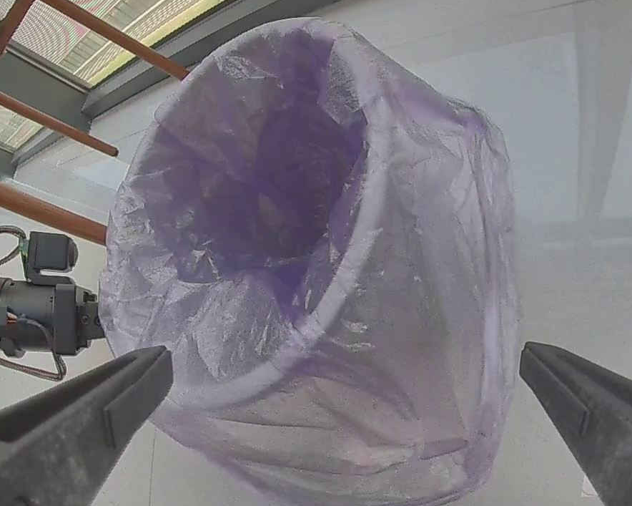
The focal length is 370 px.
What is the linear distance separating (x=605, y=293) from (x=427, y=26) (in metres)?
0.367

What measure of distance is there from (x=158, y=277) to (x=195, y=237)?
41 millimetres

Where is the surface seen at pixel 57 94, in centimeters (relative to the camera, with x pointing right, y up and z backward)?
(-85.1, 46.4, -99.0)

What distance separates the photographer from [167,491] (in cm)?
51.9

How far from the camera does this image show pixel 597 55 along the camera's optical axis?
266 millimetres

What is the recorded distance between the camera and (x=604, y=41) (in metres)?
0.262

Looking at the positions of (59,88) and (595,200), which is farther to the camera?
(59,88)

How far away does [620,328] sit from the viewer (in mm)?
243

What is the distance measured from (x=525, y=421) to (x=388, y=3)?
1.727 ft

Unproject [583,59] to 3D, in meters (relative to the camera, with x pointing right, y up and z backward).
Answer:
(0.266, 0.180, -0.276)

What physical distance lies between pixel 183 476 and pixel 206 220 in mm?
435

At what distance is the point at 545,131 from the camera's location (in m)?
0.298

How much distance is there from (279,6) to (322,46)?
19.10 inches

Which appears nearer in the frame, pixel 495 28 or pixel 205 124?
pixel 205 124

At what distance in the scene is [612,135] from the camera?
0.844ft

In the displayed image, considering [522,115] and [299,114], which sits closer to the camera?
[299,114]

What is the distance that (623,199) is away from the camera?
0.250 m

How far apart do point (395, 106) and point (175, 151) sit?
0.183m

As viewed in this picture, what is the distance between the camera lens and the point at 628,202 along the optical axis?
0.812ft

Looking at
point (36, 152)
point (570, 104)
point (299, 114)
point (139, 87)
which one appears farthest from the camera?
point (36, 152)

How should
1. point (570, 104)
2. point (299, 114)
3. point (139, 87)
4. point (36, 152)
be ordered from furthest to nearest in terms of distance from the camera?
point (36, 152), point (139, 87), point (570, 104), point (299, 114)

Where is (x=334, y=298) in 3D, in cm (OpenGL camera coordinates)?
(0.6, -1.5, -12.5)

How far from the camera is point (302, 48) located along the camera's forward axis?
177mm
